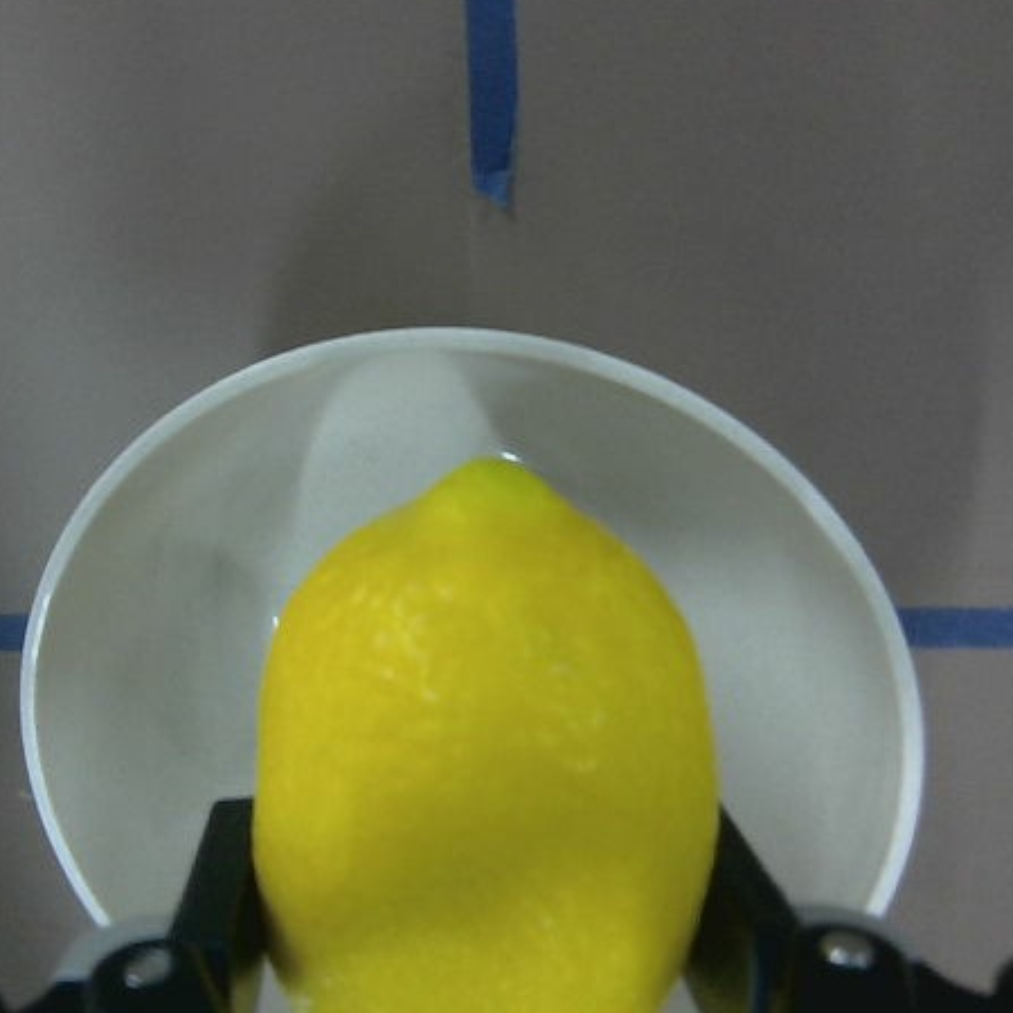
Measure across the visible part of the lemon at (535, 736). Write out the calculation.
True span ≈ 5.8 cm
Edge pixels: (260, 736), (710, 736)
Apparent span = 710 - 260 = 450 px
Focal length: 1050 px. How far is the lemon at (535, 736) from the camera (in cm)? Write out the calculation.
Distance from the camera = focal length × true span / apparent span = 1050 × 5.8 / 450 = 13.5 cm
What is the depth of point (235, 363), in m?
0.235
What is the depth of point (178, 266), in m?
0.230
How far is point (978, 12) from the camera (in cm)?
19.3
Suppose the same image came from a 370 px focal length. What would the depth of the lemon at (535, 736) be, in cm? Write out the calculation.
Distance from the camera = focal length × true span / apparent span = 370 × 5.8 / 450 = 4.8 cm
